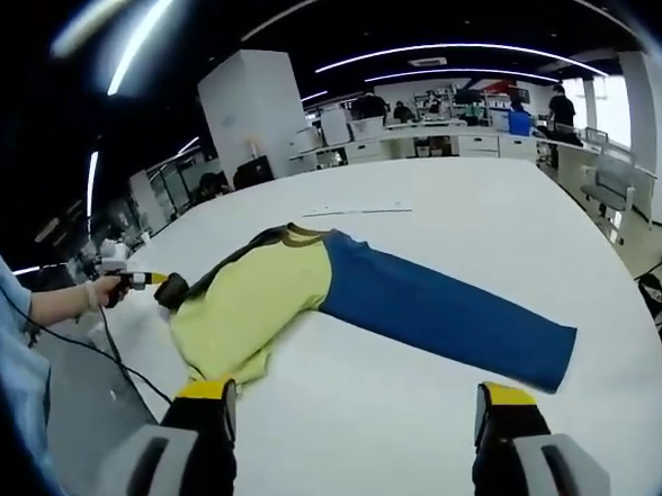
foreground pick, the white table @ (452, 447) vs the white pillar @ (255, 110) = white table
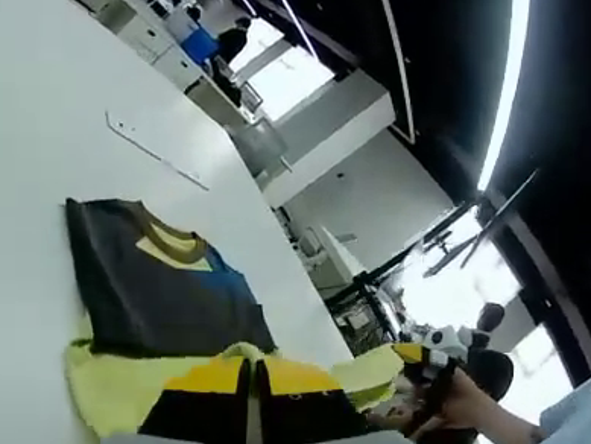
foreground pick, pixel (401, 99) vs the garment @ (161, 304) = garment @ (161, 304)
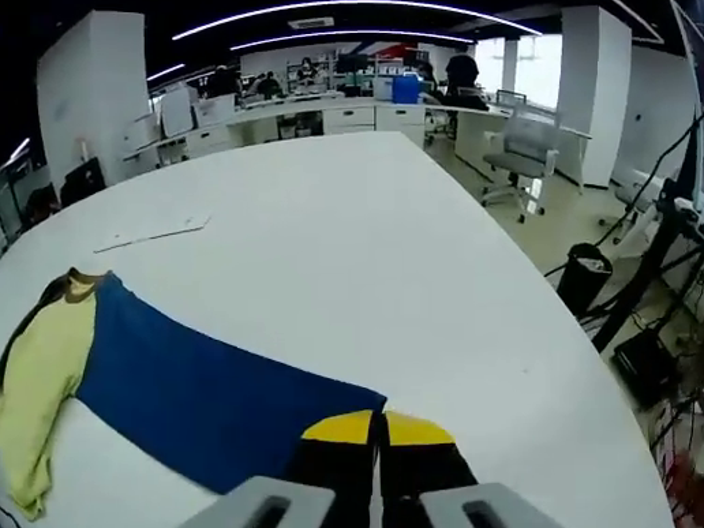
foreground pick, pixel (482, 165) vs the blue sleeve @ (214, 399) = blue sleeve @ (214, 399)
